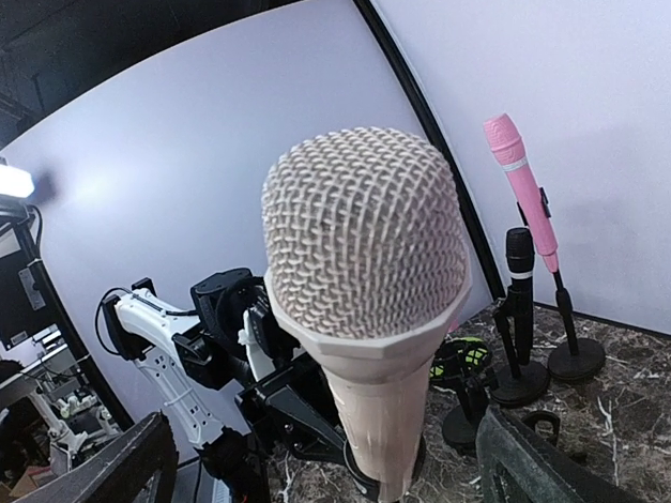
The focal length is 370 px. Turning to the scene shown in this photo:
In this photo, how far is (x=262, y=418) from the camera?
26.3 cm

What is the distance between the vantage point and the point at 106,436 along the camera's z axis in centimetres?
105.1

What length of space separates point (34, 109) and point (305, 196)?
153.48 inches

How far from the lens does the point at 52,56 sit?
2.202 metres

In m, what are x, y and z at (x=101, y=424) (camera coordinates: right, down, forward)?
(-0.850, 0.632, 1.046)

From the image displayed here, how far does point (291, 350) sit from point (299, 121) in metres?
0.657

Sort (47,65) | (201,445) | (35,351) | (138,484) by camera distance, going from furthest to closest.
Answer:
(47,65) → (35,351) → (201,445) → (138,484)

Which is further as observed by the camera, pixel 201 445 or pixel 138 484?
pixel 201 445

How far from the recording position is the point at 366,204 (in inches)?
2.43

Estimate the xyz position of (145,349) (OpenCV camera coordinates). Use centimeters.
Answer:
(-31.1, 16.1, 53.1)

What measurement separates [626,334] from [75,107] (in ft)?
4.110

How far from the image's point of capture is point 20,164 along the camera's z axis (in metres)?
0.640

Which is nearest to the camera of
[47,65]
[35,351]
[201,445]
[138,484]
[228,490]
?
[138,484]

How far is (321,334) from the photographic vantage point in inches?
2.94

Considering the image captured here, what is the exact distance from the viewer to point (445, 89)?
76.7 cm

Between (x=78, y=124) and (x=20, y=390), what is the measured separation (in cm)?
73.1

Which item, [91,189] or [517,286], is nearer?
[517,286]

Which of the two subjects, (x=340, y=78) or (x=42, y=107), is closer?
(x=340, y=78)

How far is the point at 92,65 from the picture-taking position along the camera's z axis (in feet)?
8.253

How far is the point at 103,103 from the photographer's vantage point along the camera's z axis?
690 mm

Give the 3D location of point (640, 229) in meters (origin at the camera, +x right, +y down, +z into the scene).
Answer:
(0.497, -0.036, 0.455)

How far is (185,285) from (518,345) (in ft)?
2.224

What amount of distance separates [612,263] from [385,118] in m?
0.614
